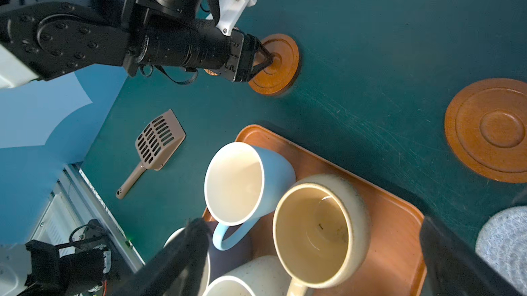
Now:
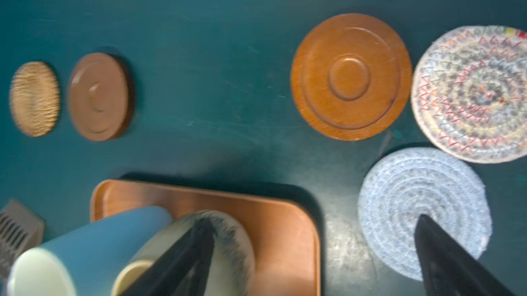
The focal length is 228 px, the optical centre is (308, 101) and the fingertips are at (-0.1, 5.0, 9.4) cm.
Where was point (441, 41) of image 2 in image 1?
out of view
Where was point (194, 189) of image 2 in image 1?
[326, 160]
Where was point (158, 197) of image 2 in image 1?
[289, 153]
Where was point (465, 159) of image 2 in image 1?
out of view
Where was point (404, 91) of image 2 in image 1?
out of view
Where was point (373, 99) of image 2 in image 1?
[522, 154]
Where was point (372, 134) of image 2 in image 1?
[514, 181]
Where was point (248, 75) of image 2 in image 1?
[403, 95]
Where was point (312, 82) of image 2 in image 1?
[465, 120]
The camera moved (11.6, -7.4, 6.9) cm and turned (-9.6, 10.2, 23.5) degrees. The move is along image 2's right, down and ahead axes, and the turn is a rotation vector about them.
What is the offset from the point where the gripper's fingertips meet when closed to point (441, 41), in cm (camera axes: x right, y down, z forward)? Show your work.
Same point in image 1: out of view, so can't triangulate
Estimated depth ≈ 19.0 cm
Right of the camera ≈ 11.1 cm
Down from the camera ≈ -4.7 cm
Offset = (right, down, depth) − fingertips = (11.1, -4.7, 19.0) − (-0.1, 5.0, 9.4) = (11.2, -9.7, 9.6) cm
Would the fingertips close on that exact spot? no
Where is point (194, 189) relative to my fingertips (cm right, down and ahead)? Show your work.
Same point in image 1: (326, 160)
Lens distortion: small
With the camera's turn undone = (326, 160) rotated by (9.6, -10.2, -23.5) degrees = (300, 118)
Parallax in x = 300 − 194 = 106 px
Pixels from centre = 300 − 308 = -8 px
Depth = (focal length × move right − pixels from centre × move ahead) ÷ parallax = (228 × 11.6 − (-8) × 6.9) ÷ 106 = (2644.8 − (-55.2)) ÷ 106 = 2700 ÷ 106 = 25.5 cm
Right of the camera ≈ -12.8 cm
Down from the camera ≈ 9.3 cm
Offset = (right, down, depth) − fingertips = (-12.8, 9.3, 25.5) − (-0.1, 5.0, 9.4) = (-12.7, 4.3, 16.1) cm
Would the fingertips close on that exact spot? no
